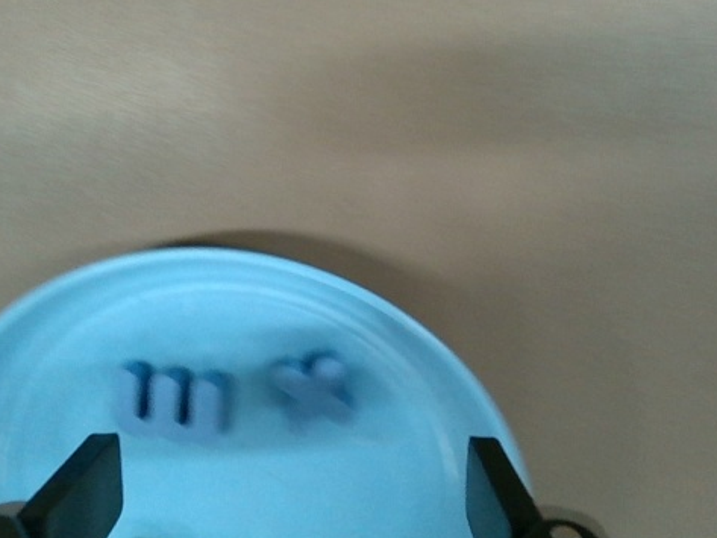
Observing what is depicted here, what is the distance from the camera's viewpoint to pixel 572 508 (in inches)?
8.71

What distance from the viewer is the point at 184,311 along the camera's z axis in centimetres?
19.2

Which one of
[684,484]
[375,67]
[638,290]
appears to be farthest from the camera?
[684,484]

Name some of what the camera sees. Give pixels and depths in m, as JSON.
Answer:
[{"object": "blue plate", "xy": [8, 378], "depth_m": 0.190}]

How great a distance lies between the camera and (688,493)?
0.22m

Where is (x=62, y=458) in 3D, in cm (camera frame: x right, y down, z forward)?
(-10.7, 6.8, 20.8)

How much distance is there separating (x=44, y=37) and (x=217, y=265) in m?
0.09

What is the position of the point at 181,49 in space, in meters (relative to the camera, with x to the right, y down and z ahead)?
(-0.055, -0.068, 0.175)

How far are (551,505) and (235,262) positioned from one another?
14.7 centimetres

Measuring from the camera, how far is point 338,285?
0.541ft

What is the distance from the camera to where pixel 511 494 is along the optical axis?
4.85 inches

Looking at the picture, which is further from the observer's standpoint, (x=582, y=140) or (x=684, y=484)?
(x=684, y=484)

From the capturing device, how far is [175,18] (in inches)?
6.80

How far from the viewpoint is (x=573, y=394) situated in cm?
20.8

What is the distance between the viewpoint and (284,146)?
18.3 cm

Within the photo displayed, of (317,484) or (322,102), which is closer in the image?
(322,102)

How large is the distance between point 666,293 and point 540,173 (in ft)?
0.20

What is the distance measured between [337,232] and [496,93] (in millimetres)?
66
